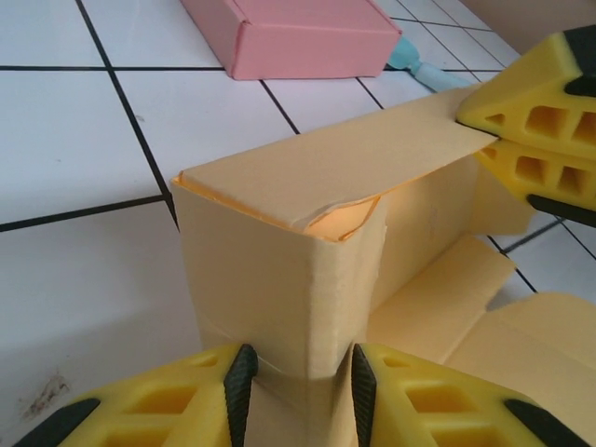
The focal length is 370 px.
<question>Depth difference? the spot at (558, 372) vs. the spot at (518, 110). (in mm) Tell me briefly.</question>
<answer>86 mm.</answer>
<question>Estimate how far the box near (280, 270) lies from the spot at (403, 379) in the physical scene. (in mm) Tell me briefly.</question>
<answer>Looks like 32 mm.</answer>
<question>distance camera the box near (280, 270)
(in mm) Tell me briefly.</question>
<answer>It's 77 mm away.</answer>
